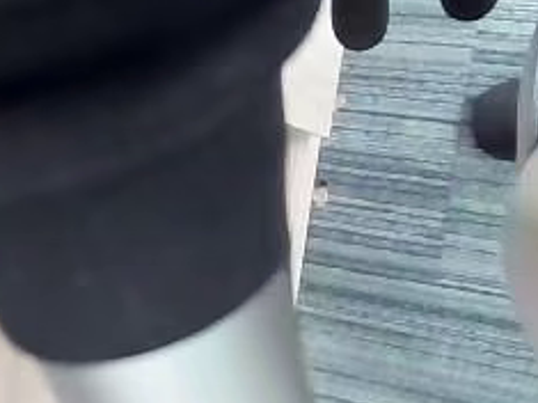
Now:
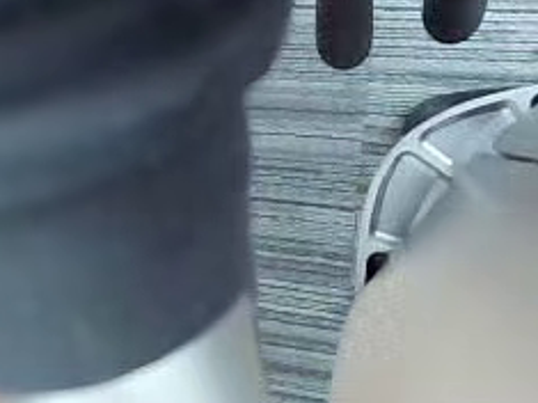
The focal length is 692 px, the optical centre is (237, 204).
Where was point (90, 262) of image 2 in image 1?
moved
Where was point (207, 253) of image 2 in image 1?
on the gripper
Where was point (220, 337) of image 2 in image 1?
on the gripper
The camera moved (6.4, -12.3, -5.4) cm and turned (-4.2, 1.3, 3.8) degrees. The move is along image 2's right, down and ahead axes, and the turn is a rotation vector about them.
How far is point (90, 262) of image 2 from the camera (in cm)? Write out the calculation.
Match in image 1: it moved, so can't triangulate
Estimated depth ≈ 5.7 cm
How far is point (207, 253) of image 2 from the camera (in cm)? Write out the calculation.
Match in image 1: it moves with the camera, so can't triangulate
Estimated depth ≈ 6.4 cm
